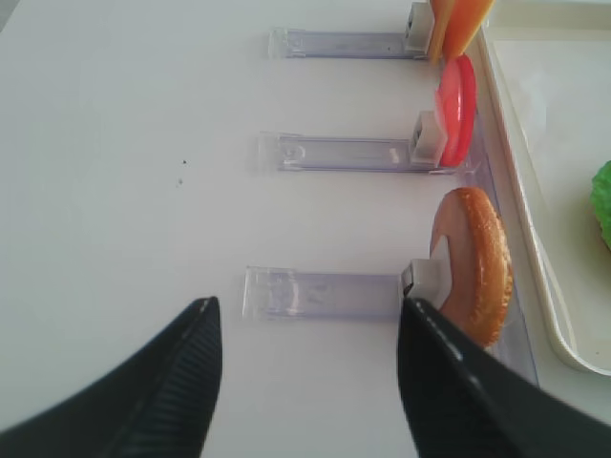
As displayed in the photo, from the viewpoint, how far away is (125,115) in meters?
0.37

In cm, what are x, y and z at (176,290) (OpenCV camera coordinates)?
(-8.4, 5.3, 30.2)

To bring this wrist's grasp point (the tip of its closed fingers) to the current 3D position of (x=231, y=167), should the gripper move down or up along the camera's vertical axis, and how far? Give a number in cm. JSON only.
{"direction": "up", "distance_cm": 5.7}

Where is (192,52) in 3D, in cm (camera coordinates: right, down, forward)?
(-9.8, -13.3, 40.3)

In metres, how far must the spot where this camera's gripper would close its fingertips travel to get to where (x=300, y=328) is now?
0.17

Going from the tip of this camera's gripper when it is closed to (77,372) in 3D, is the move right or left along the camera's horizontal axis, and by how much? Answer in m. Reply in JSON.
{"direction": "left", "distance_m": 0.138}

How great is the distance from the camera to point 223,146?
353 millimetres

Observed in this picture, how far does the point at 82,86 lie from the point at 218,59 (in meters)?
0.11

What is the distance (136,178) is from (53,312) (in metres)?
0.10

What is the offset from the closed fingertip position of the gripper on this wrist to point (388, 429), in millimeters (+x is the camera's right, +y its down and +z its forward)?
(43, 93, 134)

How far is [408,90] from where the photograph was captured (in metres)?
0.37

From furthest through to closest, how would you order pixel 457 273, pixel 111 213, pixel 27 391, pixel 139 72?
pixel 139 72
pixel 111 213
pixel 27 391
pixel 457 273

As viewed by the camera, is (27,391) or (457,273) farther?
(27,391)

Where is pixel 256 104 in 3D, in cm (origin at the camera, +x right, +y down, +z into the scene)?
(-4.0, -8.2, 37.3)

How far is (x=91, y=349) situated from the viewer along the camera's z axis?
0.29 meters

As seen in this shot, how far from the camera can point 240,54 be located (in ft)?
1.31

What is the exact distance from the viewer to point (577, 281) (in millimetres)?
284

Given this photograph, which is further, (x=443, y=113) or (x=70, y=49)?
(x=70, y=49)

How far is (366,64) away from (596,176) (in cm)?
19.1

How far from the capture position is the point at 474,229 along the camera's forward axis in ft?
0.67

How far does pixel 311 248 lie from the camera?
0.31 metres

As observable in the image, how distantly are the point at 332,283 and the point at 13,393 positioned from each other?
201mm

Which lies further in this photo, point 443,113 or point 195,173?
point 195,173

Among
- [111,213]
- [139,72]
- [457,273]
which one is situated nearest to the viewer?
[457,273]

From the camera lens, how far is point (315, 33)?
16.10 inches

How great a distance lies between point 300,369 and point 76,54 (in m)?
0.33

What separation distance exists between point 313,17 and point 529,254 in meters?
0.27
